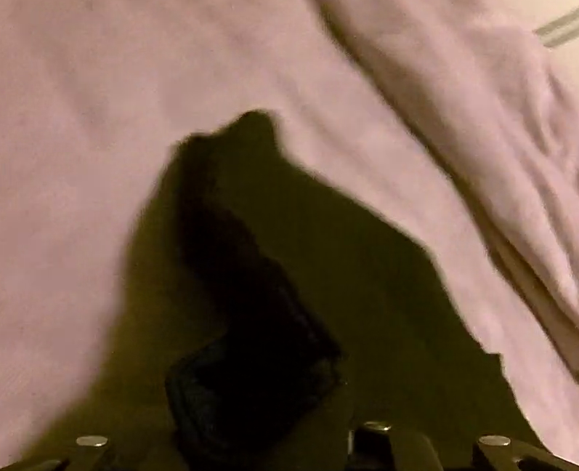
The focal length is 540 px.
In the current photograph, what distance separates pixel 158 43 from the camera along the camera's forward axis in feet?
0.860

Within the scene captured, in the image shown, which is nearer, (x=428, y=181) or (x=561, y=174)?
(x=428, y=181)

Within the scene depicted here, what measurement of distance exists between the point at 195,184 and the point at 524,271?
0.483 meters

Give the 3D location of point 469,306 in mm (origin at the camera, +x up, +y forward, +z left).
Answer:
(-61, 461, -160)

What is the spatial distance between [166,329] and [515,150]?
506mm

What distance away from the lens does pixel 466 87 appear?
0.533 metres

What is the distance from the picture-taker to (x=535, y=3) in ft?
5.839

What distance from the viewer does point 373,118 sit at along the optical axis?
46.3cm

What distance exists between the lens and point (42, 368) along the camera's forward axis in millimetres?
150

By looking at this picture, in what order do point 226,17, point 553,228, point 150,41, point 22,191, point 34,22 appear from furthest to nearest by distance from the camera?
point 553,228 > point 226,17 > point 150,41 > point 34,22 > point 22,191

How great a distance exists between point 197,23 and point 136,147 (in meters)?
0.115

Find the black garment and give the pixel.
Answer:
(285, 264)

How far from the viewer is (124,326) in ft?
0.596

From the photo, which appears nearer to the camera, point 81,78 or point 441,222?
point 81,78

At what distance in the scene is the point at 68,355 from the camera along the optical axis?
0.159 m

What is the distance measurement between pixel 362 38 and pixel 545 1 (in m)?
1.718

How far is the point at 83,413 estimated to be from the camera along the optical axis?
15.3 cm

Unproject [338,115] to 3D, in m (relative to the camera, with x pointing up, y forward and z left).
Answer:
(0.090, 0.401, -0.037)
